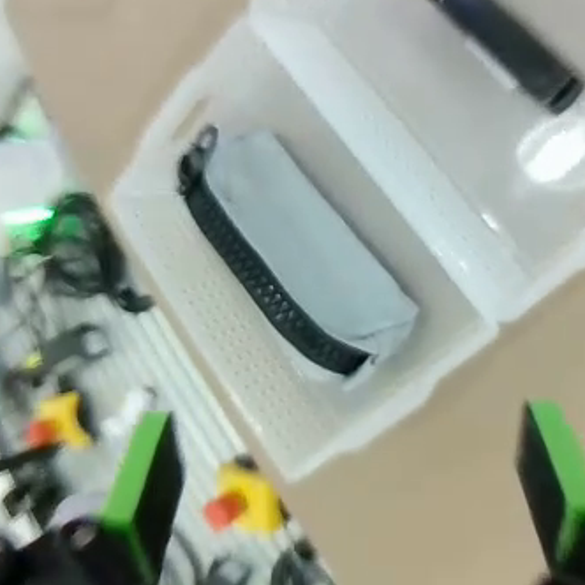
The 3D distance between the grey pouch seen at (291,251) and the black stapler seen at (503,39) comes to 0.225 m.
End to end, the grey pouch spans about 0.194 m.
